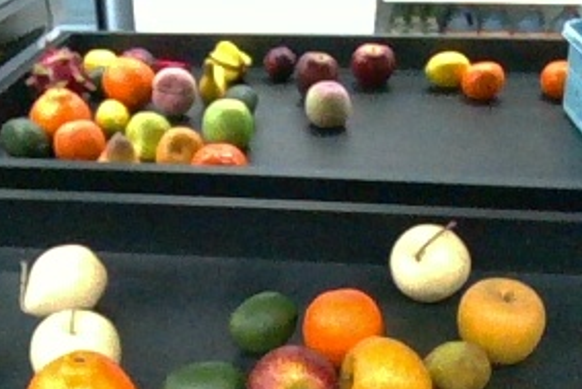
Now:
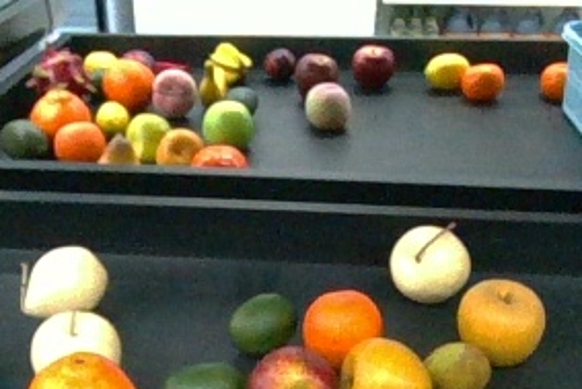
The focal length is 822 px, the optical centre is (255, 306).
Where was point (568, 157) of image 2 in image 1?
[569, 155]
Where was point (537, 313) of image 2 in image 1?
[538, 312]
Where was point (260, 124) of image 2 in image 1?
[260, 122]
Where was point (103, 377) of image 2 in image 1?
[103, 376]
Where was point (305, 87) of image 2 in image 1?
[305, 85]
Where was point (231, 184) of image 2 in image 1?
[231, 182]
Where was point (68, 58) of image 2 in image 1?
[68, 56]
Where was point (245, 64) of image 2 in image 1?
[245, 63]
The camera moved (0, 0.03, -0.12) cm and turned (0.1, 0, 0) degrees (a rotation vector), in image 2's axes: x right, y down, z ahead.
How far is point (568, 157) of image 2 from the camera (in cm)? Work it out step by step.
Same point in image 1: (569, 155)
Lens distortion: small
With the camera's turn undone = (569, 155) rotated by (-0.1, 0, 0) degrees = (569, 156)
Shift in x = 569 - 568 = 1 px, too small to triangulate
Depth ≈ 134.1 cm
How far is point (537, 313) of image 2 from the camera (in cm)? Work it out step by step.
Same point in image 1: (538, 312)
Lens distortion: small
With the camera's turn undone = (538, 312) rotated by (-0.1, 0, 0) degrees = (538, 313)
Shift in x = 538 - 537 = 1 px, too small to triangulate
Depth ≈ 82.7 cm
